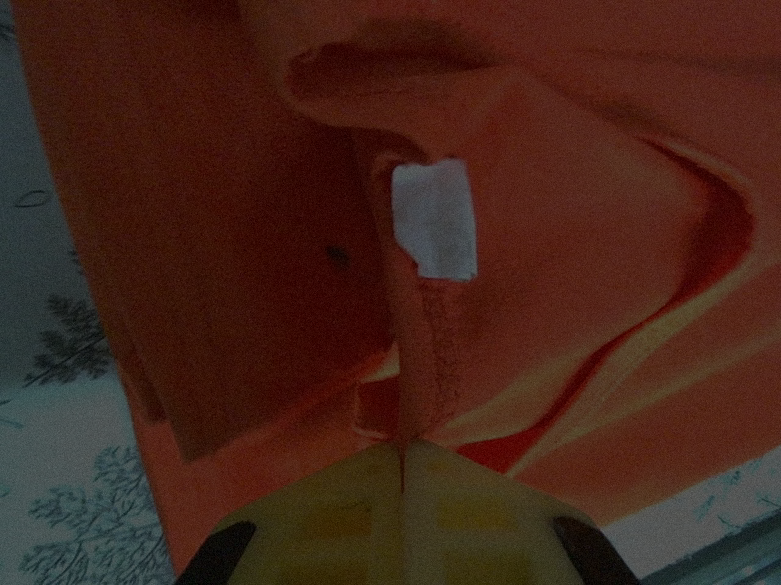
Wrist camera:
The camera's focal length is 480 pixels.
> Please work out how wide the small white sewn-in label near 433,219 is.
1.6 centimeters
